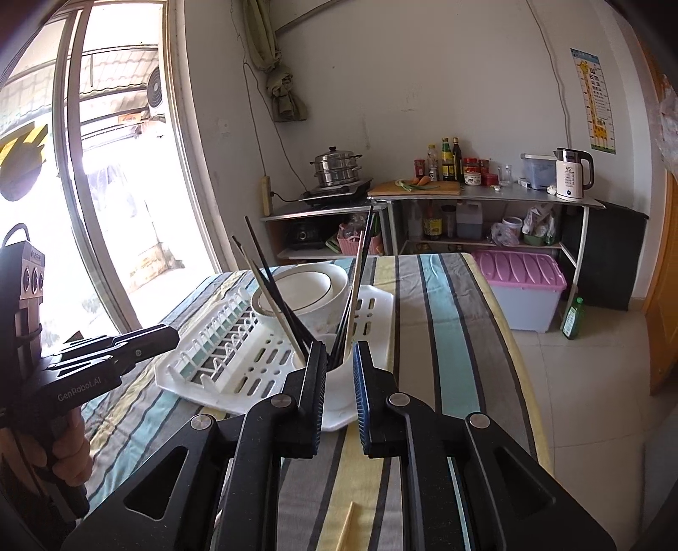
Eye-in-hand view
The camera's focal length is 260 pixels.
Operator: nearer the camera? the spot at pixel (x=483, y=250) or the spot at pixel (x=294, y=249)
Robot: The spot at pixel (x=483, y=250)
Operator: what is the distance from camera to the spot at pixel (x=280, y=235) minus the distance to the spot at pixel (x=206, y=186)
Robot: Approximately 0.45 meters
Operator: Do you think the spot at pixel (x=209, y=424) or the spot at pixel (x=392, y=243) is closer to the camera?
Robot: The spot at pixel (x=209, y=424)
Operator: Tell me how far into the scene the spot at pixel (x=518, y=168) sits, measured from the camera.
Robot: Approximately 1.11 meters
